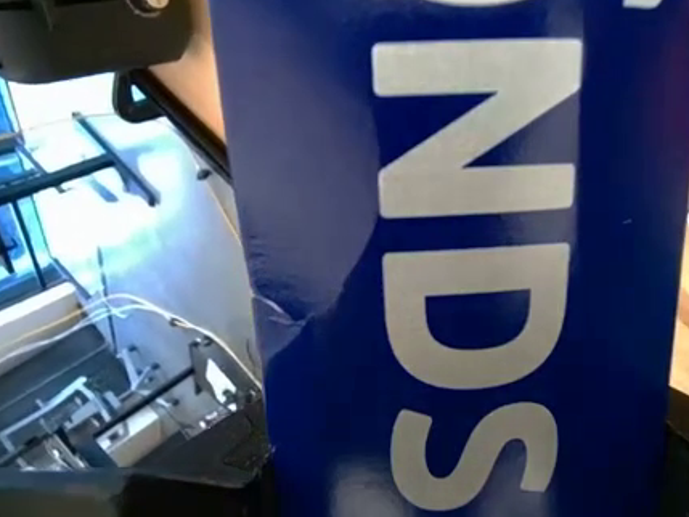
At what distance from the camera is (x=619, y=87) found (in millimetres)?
55

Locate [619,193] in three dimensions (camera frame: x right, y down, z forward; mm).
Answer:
(32, -8, 57)

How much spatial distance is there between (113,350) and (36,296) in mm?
785

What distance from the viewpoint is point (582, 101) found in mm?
55

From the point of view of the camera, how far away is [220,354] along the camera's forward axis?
3.21m

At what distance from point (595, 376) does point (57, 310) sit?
198.66 inches

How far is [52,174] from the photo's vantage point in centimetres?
288.6

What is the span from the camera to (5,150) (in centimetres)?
366.3

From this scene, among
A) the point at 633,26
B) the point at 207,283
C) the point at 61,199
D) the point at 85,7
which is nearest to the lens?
the point at 633,26

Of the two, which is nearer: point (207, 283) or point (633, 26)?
point (633, 26)

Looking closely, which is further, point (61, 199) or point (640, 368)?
point (61, 199)

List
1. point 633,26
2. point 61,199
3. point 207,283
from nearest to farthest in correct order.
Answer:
point 633,26, point 207,283, point 61,199

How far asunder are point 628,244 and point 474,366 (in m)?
0.02

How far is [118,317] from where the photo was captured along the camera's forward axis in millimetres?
4302

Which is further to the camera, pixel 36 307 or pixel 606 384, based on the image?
pixel 36 307

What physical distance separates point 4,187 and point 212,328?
4.248ft

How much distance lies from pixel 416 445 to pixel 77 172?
3.29 meters

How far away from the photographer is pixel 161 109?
658 mm

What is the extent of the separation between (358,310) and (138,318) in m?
4.20

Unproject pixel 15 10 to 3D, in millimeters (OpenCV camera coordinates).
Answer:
(-255, -194, 444)

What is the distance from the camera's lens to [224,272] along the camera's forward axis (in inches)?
112.46

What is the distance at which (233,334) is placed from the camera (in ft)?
10.42

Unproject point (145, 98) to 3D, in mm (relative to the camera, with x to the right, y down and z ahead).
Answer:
(-246, -200, 689)
